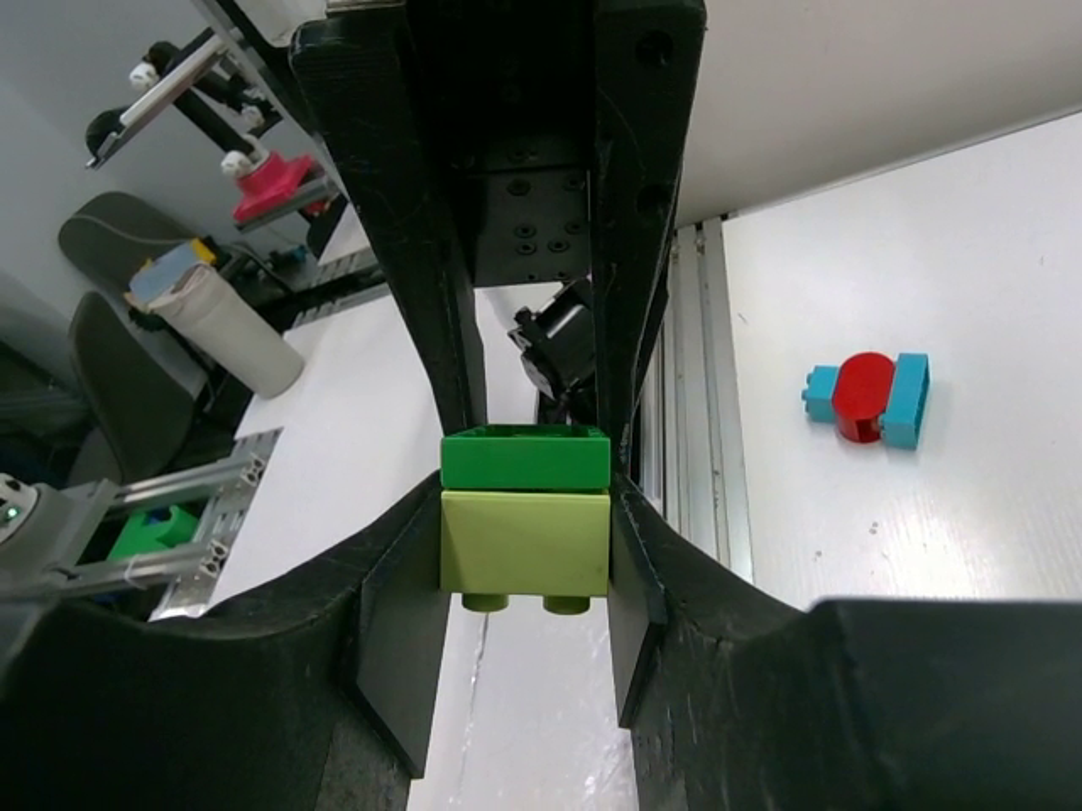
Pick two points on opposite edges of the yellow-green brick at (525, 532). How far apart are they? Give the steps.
Actual size ~ 1.9 cm
Edges: (524, 593), (526, 493)
Size in the image = sqrt((526 - 524)**2 + (593 - 493)**2) = 100 px
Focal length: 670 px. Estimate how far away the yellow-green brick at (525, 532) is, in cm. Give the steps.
Depth = focal length * actual size / size in the image = 670 * 1.9 / 100 = 12.7 cm
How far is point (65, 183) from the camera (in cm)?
240.4
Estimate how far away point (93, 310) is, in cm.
167.1
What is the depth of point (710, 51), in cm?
64.7
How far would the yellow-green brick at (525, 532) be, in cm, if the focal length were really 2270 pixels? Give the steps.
Depth = focal length * actual size / size in the image = 2270 * 1.9 / 100 = 43.1 cm
